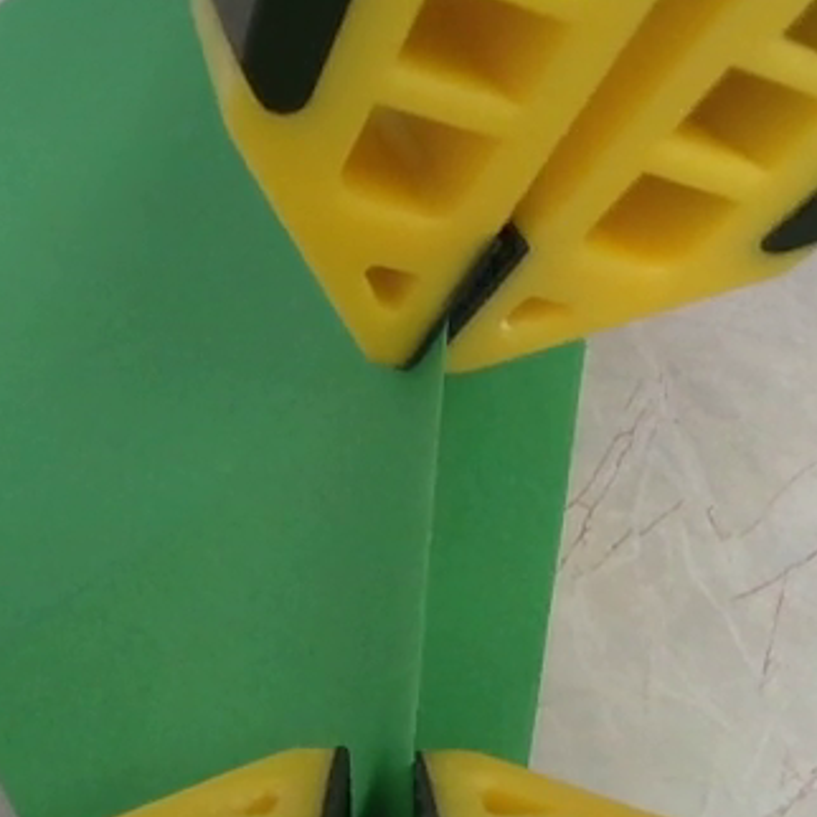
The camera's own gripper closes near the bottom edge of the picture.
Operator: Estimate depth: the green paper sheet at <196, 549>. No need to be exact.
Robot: roughly 0.13m
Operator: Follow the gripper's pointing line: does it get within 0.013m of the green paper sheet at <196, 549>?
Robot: no
